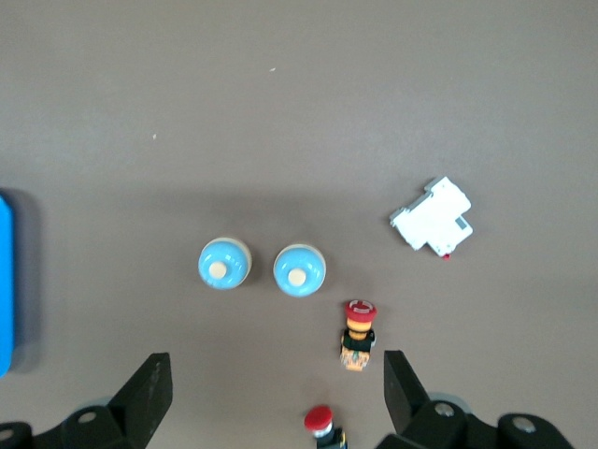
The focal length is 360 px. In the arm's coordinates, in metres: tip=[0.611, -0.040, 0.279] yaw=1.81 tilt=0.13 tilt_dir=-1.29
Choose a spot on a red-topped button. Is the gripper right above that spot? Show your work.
Red-topped button: pixel (319, 418)
Going straight down, the gripper lands at: (319, 246)
Offset right in the picture ≈ -0.001 m
Offset up in the picture ≈ -0.218 m
Picture right, in the arm's axes = (cos(yaw), sin(yaw)) = (cos(1.81), sin(1.81)) = (-0.237, 0.972)
Picture up, in the arm's axes = (-sin(yaw), cos(yaw)) = (-0.972, -0.237)
Move = offset right × picture right + offset up × picture up = -0.001 × (-0.237, 0.972) + (-0.218) × (-0.972, -0.237) = (0.212, 0.051) m
New position = tip + move = (0.611, -0.040) + (0.212, 0.051) = (0.823, 0.011) m
Length of the move = √(0.212² + 0.051²) = 0.218 m
Lined up (within 0.02 m)? 0.218 ≥ 0.02, so no
